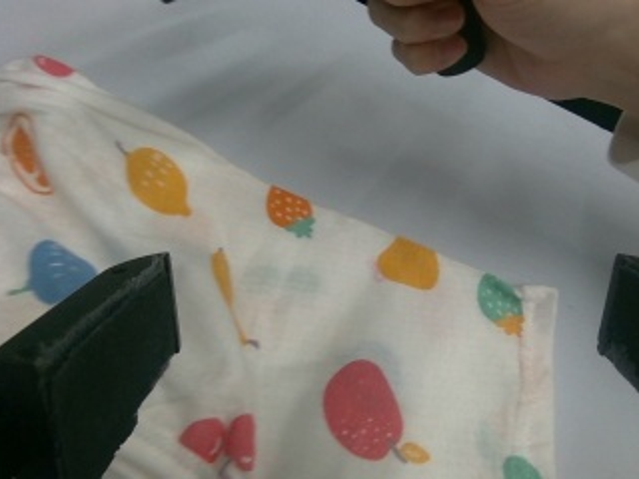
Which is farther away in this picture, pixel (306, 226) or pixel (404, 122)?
Pixel (404, 122)
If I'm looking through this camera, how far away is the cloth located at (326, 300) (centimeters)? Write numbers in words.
Nineteen centimetres
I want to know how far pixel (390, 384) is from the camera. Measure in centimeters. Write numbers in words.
Seventeen centimetres
